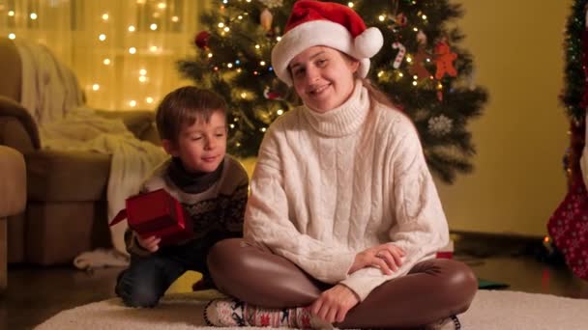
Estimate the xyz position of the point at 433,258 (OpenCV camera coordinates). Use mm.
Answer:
(303, 202, 1822)

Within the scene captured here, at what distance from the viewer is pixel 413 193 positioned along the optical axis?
5.97ft

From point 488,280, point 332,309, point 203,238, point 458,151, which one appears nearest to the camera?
point 332,309

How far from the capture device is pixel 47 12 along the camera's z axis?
14.0 feet

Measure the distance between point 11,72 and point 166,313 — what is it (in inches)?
76.2

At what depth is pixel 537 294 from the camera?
94.3 inches

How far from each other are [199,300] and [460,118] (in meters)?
1.43

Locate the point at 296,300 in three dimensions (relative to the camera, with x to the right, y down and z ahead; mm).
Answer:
(5, 286, 1771)

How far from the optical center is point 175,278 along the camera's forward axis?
7.25 feet

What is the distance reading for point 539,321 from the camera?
6.49 feet

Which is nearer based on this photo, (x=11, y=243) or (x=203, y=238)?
(x=203, y=238)

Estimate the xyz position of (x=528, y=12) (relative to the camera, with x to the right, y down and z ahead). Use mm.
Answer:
(1092, -714, 3914)

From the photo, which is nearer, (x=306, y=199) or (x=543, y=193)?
(x=306, y=199)

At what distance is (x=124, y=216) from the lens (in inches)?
78.5

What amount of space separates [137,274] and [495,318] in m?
0.89

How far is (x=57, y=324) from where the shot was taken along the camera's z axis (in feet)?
6.13

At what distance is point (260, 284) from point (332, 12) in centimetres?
65

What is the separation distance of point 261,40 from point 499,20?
1.44 metres

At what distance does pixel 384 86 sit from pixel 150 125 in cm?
115

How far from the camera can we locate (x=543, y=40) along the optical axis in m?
3.90

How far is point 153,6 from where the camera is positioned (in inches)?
173

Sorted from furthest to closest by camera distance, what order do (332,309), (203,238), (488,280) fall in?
(488,280) → (203,238) → (332,309)

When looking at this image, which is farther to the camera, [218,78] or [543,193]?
[543,193]
